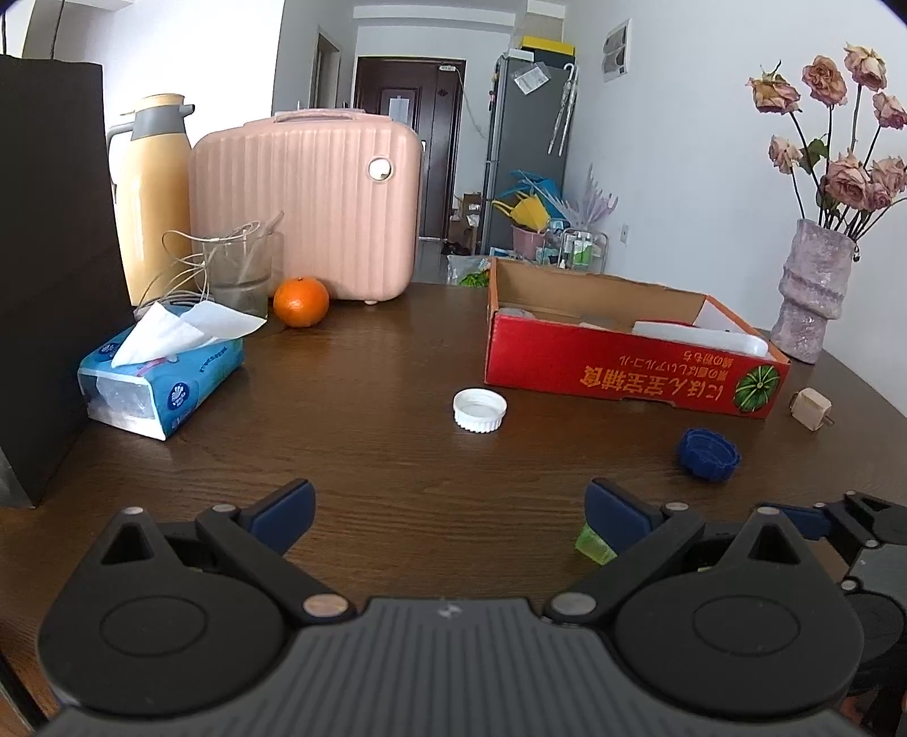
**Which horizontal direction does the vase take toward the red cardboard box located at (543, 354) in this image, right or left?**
left

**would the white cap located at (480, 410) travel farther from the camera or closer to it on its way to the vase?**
farther

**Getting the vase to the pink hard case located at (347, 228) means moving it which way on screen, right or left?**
left

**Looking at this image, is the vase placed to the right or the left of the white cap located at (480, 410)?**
right

